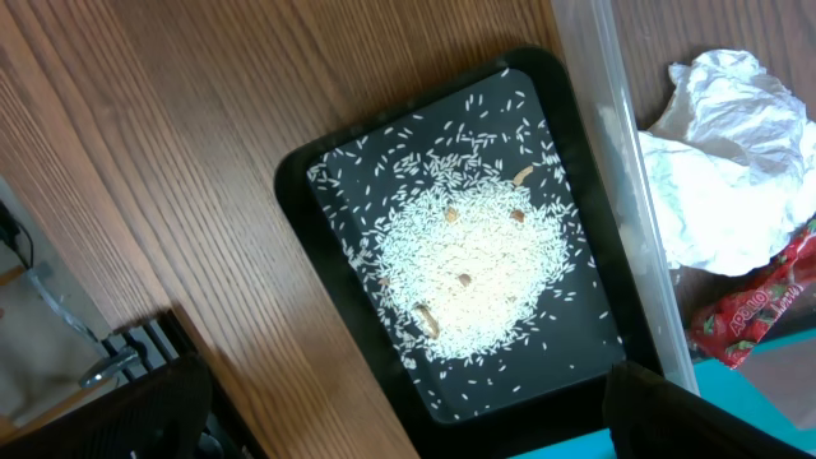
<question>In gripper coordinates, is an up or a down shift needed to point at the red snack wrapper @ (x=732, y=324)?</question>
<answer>down</answer>
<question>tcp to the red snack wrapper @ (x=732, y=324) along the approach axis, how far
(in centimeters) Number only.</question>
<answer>14.5</answer>
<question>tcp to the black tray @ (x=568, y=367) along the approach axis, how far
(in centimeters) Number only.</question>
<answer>18.0</answer>
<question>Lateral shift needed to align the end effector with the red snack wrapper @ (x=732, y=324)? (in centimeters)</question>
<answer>right 21.4</answer>
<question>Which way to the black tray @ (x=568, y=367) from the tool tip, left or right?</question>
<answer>right</answer>
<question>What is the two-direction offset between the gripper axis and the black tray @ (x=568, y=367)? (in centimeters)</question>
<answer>right 12.8 / down 17.4</answer>
